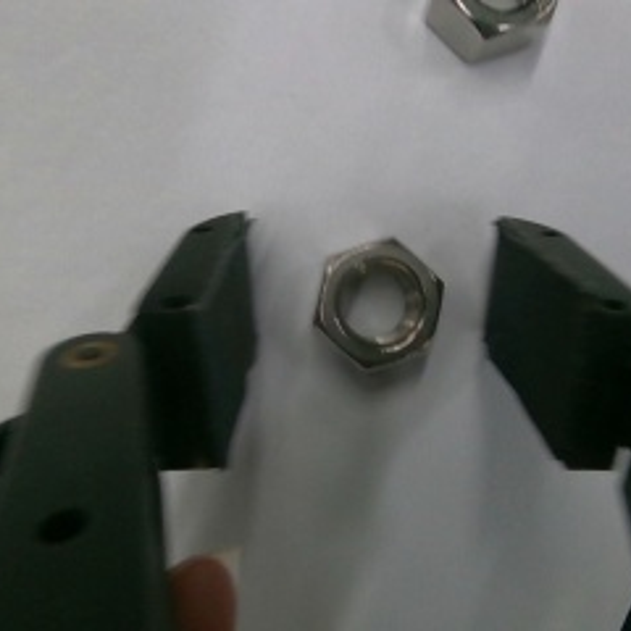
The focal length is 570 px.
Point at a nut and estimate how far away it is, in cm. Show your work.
Location: (382, 256)
Endpoints: (330, 258), (426, 347)
Span in pixels = sqrt((426 - 330)^2 + (347 - 258)^2) = 131 px
Physical span: about 2.2 cm
Distance from the camera = focal length * physical span / span in pixels = 570 * 2.2 / 131 = 9.6 cm
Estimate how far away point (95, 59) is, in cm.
10.3
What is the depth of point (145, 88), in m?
0.10
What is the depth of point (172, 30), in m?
0.10
